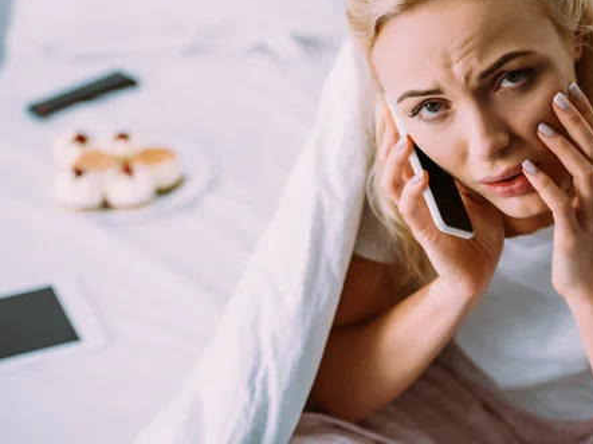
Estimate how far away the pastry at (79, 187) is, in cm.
150.1
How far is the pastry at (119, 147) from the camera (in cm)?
161.0
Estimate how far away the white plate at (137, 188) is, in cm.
154.2
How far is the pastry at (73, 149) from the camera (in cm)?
161.1
